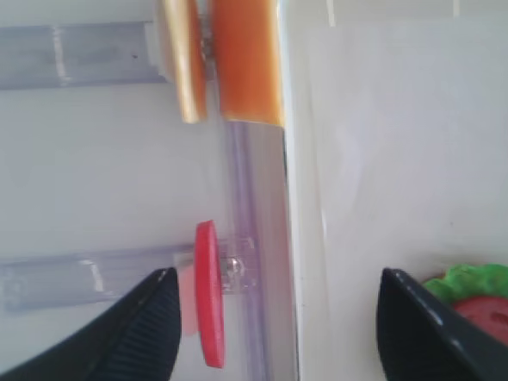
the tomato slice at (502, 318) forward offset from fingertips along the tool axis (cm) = 12.7
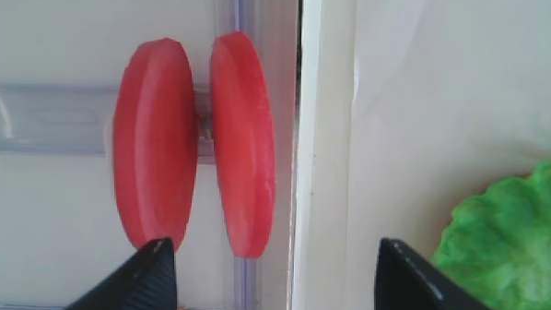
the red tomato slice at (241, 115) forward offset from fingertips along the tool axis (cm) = 2.7
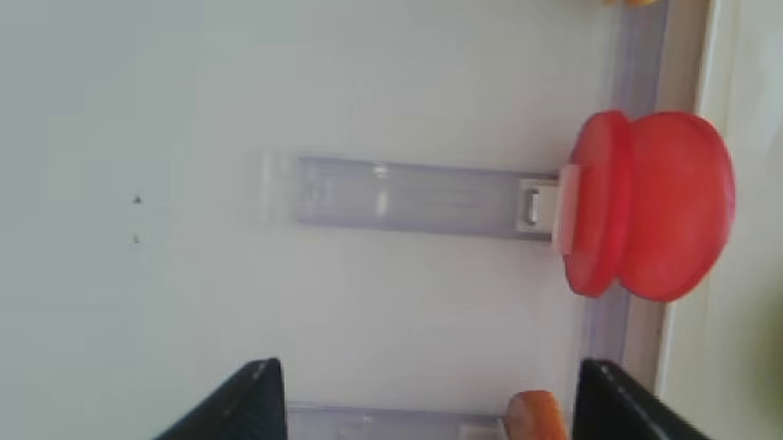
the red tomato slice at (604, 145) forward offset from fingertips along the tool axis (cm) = 14.7
